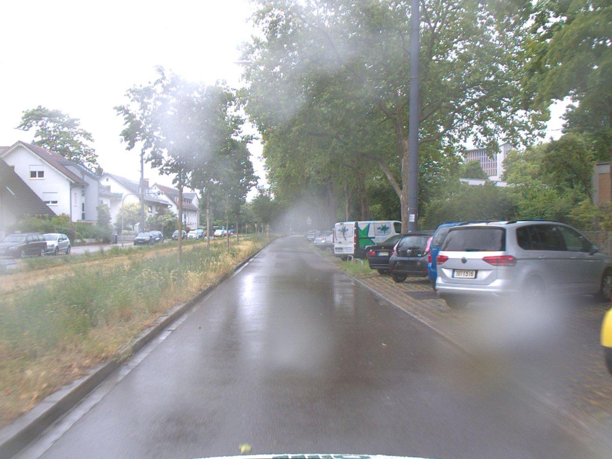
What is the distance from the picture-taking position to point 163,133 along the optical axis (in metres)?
17.2

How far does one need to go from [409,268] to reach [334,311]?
6449 millimetres

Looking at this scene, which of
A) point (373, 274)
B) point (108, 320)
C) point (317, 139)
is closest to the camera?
point (108, 320)

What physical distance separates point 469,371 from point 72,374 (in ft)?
13.8

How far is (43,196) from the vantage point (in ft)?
233

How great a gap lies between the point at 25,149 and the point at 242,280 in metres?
61.3

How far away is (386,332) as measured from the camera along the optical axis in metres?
9.42

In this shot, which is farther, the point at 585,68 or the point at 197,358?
the point at 585,68

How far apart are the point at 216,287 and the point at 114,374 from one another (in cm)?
946

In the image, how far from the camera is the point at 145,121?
1709cm

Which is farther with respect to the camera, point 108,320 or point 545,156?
point 545,156

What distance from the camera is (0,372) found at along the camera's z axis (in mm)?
5780

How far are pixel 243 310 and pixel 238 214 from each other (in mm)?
26773

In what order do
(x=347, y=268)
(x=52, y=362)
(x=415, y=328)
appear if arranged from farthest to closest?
(x=347, y=268) → (x=415, y=328) → (x=52, y=362)

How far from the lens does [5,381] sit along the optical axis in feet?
16.1

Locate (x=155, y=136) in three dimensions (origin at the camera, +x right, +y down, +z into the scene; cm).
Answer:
(-421, -248, 1712)

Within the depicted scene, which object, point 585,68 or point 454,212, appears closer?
point 585,68

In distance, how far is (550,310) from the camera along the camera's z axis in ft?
37.7

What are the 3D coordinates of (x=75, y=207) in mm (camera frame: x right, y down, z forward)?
(-27366, -2553, 72769)

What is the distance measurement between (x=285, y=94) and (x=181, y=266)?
45.1 feet

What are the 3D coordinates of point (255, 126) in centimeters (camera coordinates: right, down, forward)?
(-267, -521, 3276)

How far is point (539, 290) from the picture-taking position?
10.4 metres

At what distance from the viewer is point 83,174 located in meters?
75.0
